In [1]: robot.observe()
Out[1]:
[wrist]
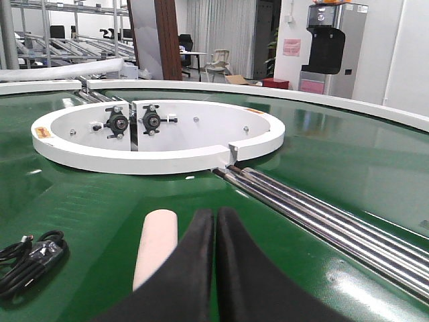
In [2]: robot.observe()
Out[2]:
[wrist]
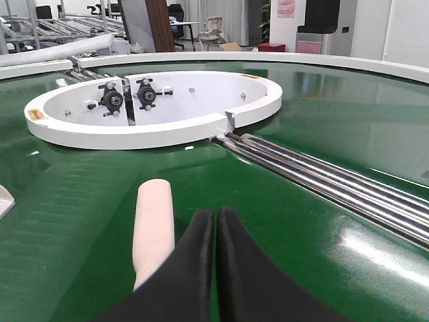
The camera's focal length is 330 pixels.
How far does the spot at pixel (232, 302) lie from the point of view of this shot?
roughly 68 mm
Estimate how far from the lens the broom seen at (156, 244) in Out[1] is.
roughly 335 mm
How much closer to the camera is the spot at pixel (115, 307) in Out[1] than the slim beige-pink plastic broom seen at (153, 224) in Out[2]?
256 mm
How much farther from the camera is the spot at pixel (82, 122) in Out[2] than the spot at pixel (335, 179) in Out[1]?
288 mm
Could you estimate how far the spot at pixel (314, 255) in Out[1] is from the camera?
roughly 427 mm
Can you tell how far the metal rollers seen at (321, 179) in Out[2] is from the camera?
roughly 508 mm
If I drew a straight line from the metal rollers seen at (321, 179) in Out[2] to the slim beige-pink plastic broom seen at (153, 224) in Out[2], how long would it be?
roughly 292 mm
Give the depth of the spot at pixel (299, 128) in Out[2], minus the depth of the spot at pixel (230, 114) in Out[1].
-394 mm
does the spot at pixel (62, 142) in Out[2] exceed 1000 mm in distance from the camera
no
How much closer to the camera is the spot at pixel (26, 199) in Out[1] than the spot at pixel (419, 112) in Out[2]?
269 mm
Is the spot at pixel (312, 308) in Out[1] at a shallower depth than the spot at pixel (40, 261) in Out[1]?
yes
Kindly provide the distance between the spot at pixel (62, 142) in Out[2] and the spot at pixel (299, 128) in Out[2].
roughly 480 mm
